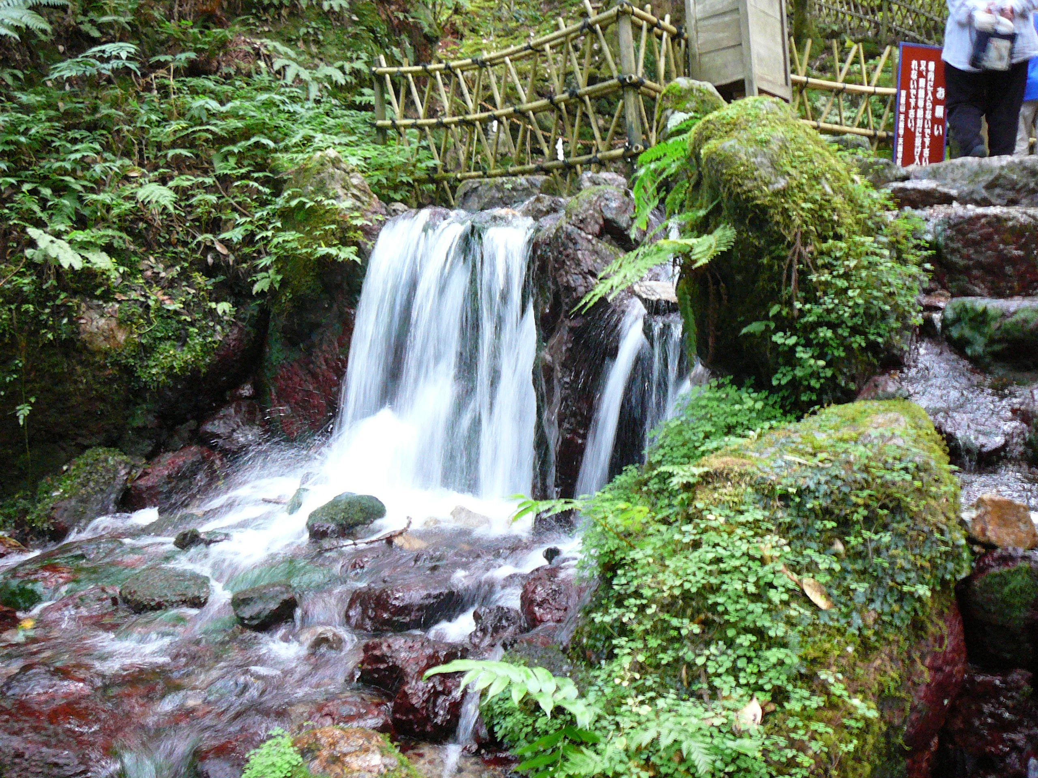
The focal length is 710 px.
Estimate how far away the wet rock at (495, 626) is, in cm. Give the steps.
Endpoints: (473, 630), (529, 630)
Real size ≈ 34.6 cm
Apparent size = 529 - 473 = 56 px
Depth = focal length * real size / apparent size = 710 * 34.6 / 56 = 438.7 cm
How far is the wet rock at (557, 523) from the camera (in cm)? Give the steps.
Endpoints: (533, 525), (575, 521)
Real size ≈ 36.5 cm
Apparent size = sqrt((575 - 533)^2 + (525 - 521)^2) = 42 px
Depth = focal length * real size / apparent size = 710 * 36.5 / 42 = 617.0 cm
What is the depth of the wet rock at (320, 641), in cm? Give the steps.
Endpoints: (298, 640), (343, 636)
Real size ≈ 30.1 cm
Apparent size = sqrt((343 - 298)^2 + (640 - 636)^2) = 45 px
Depth = focal length * real size / apparent size = 710 * 30.1 / 45 = 474.9 cm
